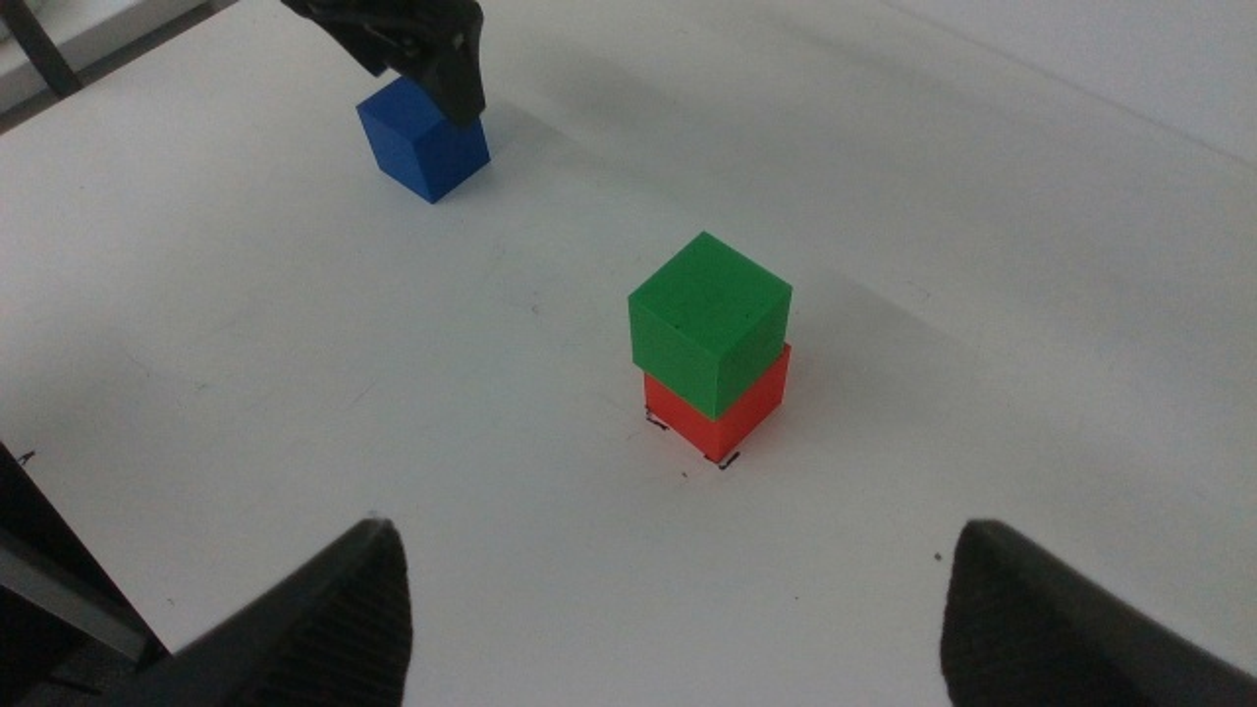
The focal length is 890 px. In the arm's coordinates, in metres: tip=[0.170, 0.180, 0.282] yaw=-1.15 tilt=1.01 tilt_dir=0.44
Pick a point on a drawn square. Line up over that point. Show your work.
Drawn square: pixel (710, 448)
Going straight down, the gripper lands: below the image
Offset right in the image: about 0.024 m
Offset up in the image: about 0.182 m
Image right, in the arm's axes = (cos(yaw), sin(yaw)) = (cos(-1.15), sin(-1.15)) = (0.408, -0.913)
Image up, in the arm's axes = (-sin(yaw), cos(yaw)) = (0.913, 0.408)
Move = offset right * image right + offset up * image up = 0.024 * (0.408, -0.913) + 0.182 * (0.913, 0.408) = (0.176, 0.052) m
Goal = tip + move = (0.170, 0.180) + (0.176, 0.052) = (0.346, 0.232) m
Distance to move = sqrt(0.176^2 + 0.052^2) = 0.184 m
Lined up before moving (within 0.02 m)? 0.184 >= 0.02, so no
